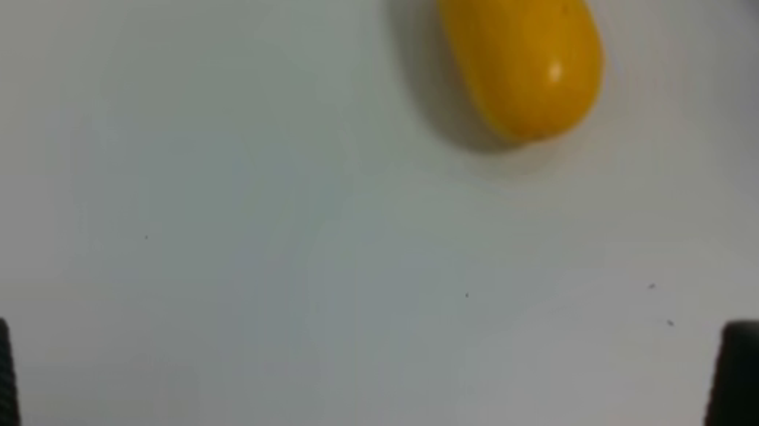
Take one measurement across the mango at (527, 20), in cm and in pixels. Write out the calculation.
True size ≈ 5.8 cm
Opposite edges: (450, 49), (583, 1)
Apparent size = √((583 - 450)² + (49 - 1)²) = 141 px
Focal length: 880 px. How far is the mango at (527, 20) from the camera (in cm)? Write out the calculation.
Depth = focal length × true size / apparent size = 880 × 5.8 / 141 = 36.2 cm
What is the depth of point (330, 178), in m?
0.39
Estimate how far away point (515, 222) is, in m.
0.38
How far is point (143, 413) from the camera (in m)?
0.33
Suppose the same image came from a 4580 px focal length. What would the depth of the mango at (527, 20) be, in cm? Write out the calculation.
Depth = focal length × true size / apparent size = 4580 × 5.8 / 141 = 188.4 cm
